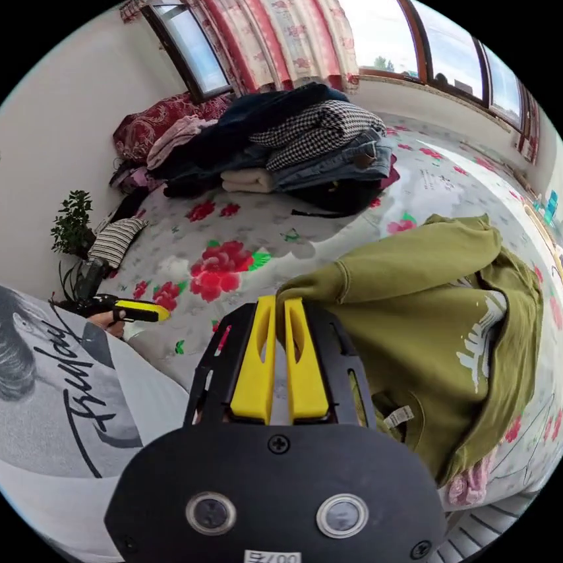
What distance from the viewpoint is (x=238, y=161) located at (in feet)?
1.65

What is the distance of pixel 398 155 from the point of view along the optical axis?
0.61m

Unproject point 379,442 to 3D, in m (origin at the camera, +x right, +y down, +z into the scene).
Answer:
(0.031, 0.047, 0.038)

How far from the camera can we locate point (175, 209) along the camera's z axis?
0.72 m

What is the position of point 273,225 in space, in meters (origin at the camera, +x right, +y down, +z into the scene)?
(-0.022, -0.154, 0.495)

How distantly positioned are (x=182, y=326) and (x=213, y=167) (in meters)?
0.53

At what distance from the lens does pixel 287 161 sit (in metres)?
0.40

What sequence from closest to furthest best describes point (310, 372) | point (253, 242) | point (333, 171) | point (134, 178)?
point (310, 372) → point (333, 171) → point (253, 242) → point (134, 178)

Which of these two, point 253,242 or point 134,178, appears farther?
point 134,178

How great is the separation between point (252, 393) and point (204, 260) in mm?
484

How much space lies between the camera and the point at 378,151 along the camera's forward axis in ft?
1.00

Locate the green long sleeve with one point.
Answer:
[416, 322]

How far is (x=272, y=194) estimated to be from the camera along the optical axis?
0.58 metres

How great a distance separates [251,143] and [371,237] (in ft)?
1.32

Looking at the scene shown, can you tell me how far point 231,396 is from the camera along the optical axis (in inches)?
2.28

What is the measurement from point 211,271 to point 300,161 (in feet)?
1.15

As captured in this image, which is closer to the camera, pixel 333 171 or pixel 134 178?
pixel 333 171

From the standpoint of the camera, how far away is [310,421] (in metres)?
0.05
